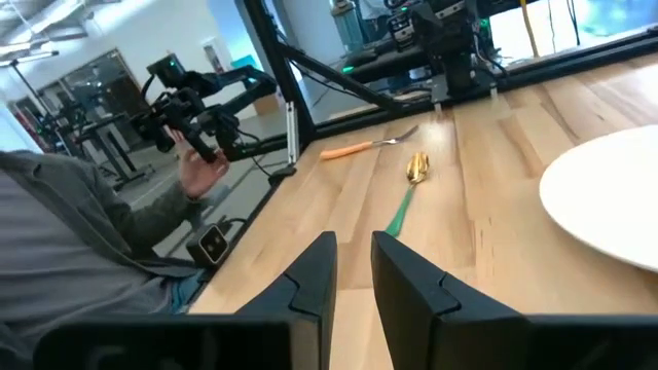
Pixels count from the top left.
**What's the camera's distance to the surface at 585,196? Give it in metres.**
approximately 0.325 metres

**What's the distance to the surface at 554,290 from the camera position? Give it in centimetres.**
approximately 26.1 centimetres

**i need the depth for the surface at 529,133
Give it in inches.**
approximately 19.1 inches

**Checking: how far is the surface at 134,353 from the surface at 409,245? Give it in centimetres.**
approximately 35.6 centimetres

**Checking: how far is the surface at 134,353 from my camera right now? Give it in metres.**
approximately 0.033 metres

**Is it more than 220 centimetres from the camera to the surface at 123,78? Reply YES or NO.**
YES

